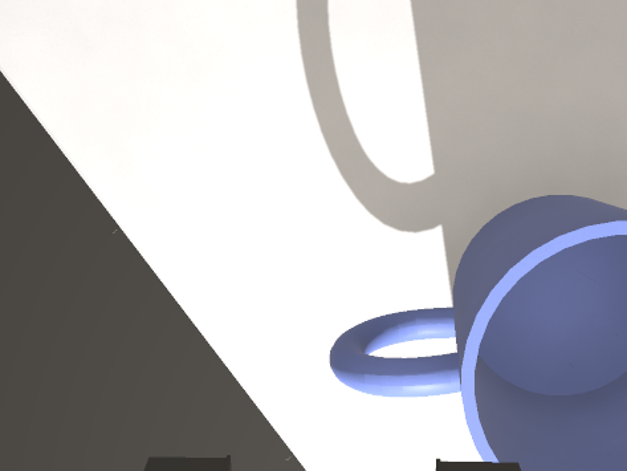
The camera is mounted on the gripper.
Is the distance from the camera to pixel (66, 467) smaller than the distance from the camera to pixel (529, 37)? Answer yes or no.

No.

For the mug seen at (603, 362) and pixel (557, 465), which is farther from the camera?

mug seen at (603, 362)

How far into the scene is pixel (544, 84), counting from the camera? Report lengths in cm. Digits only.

30.0

